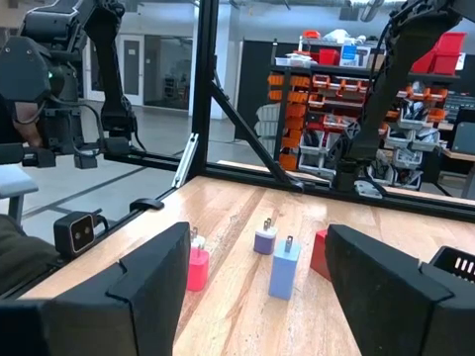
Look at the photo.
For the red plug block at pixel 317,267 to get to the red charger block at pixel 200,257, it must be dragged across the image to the left.
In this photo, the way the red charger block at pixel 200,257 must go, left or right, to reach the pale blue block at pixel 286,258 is right.
